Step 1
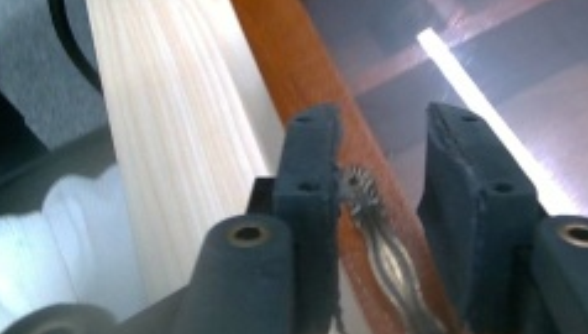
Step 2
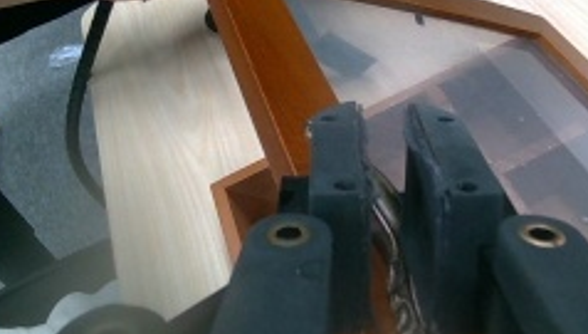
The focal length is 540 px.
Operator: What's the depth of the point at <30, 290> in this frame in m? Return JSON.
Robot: {"value_m": 0.551}
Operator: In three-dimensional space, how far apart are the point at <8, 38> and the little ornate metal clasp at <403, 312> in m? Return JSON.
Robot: {"value_m": 1.660}
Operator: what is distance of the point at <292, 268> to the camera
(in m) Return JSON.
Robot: {"value_m": 0.066}
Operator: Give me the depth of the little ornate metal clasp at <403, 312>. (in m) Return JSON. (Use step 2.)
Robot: {"value_m": 0.101}
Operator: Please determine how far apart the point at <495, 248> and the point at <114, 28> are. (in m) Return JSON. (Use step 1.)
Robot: {"value_m": 0.273}
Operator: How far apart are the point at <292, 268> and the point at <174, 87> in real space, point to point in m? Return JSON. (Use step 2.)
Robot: {"value_m": 0.380}
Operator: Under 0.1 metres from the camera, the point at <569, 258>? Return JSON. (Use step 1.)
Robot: {"value": true}
